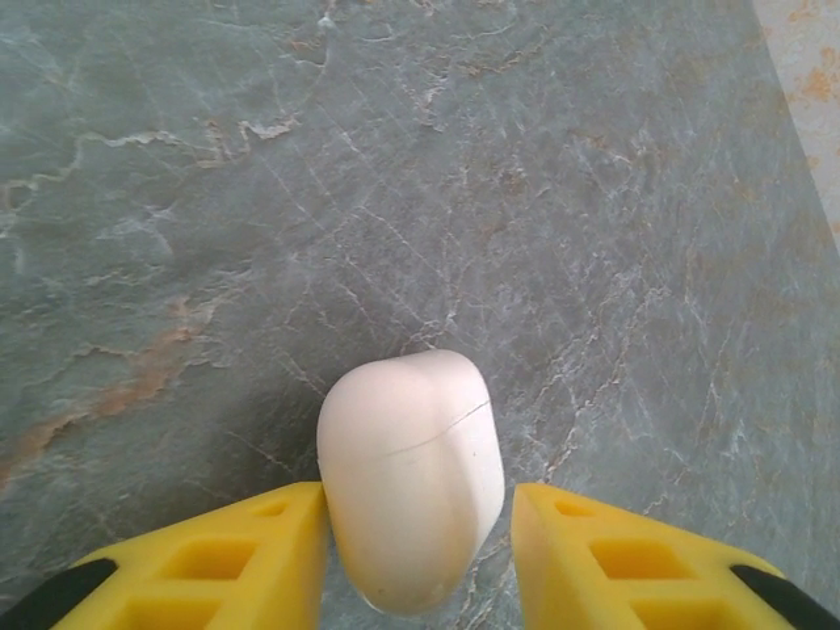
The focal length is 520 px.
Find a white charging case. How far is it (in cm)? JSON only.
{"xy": [411, 491], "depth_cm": 8.6}
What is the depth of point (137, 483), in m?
0.093
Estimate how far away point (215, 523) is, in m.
0.071
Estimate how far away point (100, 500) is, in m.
0.089
